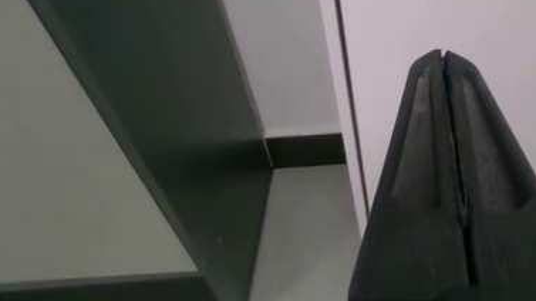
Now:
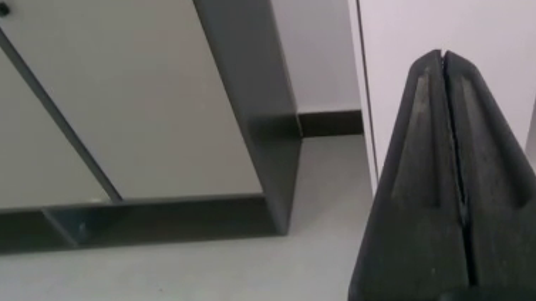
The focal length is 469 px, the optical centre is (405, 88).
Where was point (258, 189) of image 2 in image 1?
[185, 263]
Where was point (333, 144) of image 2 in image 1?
[312, 176]
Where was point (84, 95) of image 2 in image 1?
out of view
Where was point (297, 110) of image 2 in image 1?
[265, 133]
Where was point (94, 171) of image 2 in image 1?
out of view
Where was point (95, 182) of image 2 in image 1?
out of view
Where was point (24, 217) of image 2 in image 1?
out of view
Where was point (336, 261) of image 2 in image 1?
out of view
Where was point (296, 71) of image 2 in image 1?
[259, 81]
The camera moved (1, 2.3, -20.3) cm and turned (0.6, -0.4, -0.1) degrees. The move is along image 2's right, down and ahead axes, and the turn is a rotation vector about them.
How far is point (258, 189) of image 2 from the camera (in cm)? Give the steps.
Same point in image 1: (185, 263)
Lens distortion: small
With the camera's turn undone = (185, 263) rotated by (-0.6, 0.4, 0.1) degrees = (188, 268)
Shift in y = 268 - 189 = 79 px
Pixels from centre = 268 - 88 = 180 px
Depth = (focal length * move down - pixels from centre * move ahead) / shift = (469 * 2.3 - 180 * (-20.3)) / 79 = (1078.7 - (-3654)) / 79 = 4732.7 / 79 = 59.9 cm
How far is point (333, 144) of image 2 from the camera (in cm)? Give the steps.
Same point in image 1: (312, 176)
Lens distortion: small
With the camera's turn undone = (312, 176) rotated by (-0.6, 0.4, 0.1) degrees = (315, 181)
Shift in y = 181 - 144 = 37 px
Pixels from centre = 181 - 88 = 93 px
Depth = (focal length * move down - pixels from centre * move ahead) / shift = (469 * 2.3 - 93 * (-20.3)) / 37 = (1078.7 - (-1887.9)) / 37 = 2966.6 / 37 = 80.2 cm
